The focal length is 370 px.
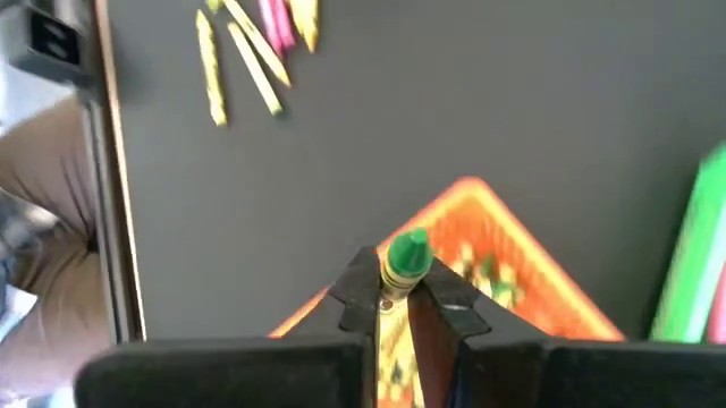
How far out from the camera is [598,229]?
20.1cm

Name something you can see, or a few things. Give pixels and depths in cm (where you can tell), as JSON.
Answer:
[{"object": "orange bin", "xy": [488, 244]}, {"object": "green-tipped crayon", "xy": [405, 254], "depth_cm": 8.5}]

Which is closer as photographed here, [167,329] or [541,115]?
[541,115]

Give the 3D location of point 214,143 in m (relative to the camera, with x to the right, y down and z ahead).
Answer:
(-0.114, -0.046, 0.287)

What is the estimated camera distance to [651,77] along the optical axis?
20.0cm

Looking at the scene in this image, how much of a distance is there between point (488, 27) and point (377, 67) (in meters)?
0.07

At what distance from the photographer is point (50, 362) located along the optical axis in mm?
560

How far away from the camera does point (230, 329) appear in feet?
0.88

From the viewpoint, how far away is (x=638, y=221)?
0.20m

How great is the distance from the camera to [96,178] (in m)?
0.32

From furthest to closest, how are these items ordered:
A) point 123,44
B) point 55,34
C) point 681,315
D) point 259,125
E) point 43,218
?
point 43,218, point 123,44, point 55,34, point 259,125, point 681,315

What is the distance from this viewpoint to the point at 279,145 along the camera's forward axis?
26.8 cm

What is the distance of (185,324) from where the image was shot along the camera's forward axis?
0.28 meters

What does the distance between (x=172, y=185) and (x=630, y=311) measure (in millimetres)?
319

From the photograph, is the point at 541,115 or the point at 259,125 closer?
the point at 541,115

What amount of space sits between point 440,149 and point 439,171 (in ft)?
0.05

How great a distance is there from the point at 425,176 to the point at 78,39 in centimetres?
32.4

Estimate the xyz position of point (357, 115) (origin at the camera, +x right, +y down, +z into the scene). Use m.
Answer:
(-0.003, -0.059, 0.252)
